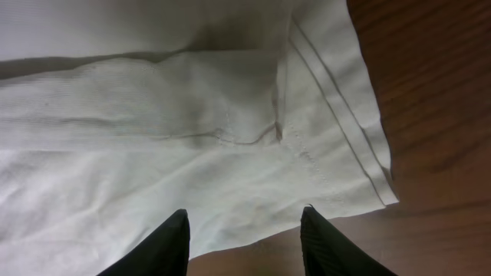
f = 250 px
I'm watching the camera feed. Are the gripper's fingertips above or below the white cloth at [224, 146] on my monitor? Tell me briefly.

The gripper's fingertips appear below the white cloth at [224, 146] in the picture.

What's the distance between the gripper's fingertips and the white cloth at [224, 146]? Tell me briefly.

4.2 centimeters, roughly.

